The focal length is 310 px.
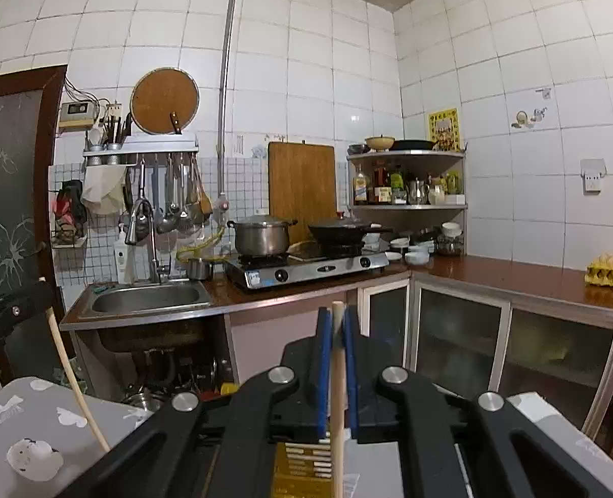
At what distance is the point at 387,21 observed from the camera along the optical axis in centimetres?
199.4

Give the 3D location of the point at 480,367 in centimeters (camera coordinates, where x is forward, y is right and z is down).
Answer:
(117.6, 77.0, 54.8)

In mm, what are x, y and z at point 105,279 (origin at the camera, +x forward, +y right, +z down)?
(1342, -1021, 164)

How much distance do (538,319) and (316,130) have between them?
5.163ft

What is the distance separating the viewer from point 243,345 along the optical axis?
3.758 ft

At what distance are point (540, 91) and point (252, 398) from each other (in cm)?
190.2

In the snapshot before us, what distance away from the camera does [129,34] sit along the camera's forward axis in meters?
1.195

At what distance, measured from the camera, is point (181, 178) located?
144.6 cm

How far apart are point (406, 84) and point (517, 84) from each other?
93.0 centimetres

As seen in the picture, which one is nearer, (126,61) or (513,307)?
(513,307)

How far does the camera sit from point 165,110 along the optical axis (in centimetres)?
136.5

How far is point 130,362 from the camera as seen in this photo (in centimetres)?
141.8

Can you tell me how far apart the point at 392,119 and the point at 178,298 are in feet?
6.142

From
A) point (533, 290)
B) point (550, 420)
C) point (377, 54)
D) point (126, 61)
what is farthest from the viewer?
point (377, 54)

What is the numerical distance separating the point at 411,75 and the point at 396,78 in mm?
135

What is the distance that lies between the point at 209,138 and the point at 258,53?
24.03 inches

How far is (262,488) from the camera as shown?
0.145 feet

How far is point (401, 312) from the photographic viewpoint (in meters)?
1.498

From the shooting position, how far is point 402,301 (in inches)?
58.57

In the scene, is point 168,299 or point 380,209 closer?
point 168,299

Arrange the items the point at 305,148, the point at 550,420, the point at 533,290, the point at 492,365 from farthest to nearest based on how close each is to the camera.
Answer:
the point at 305,148, the point at 492,365, the point at 533,290, the point at 550,420

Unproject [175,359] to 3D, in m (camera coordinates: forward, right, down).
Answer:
(1.256, -0.597, 0.499)

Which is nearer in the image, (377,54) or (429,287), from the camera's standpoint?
(429,287)
